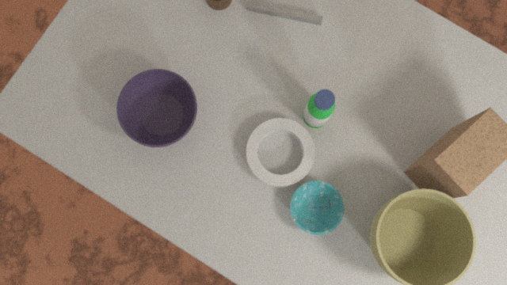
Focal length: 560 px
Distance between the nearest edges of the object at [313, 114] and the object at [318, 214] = 3.6 inches
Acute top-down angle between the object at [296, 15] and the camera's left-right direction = 12°
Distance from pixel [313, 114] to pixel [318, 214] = 6.8 inches
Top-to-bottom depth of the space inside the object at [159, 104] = 2.1 inches
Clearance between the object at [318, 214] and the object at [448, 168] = 4.6 inches
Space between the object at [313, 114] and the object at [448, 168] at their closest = 6.0 inches
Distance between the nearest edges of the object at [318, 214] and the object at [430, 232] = 1.8 inches
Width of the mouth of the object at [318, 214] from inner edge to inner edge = 3.1 inches
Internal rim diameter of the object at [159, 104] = 4.8 inches
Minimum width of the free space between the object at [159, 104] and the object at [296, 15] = 6.9 inches
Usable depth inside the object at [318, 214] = 1.1 inches
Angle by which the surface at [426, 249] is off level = 0°
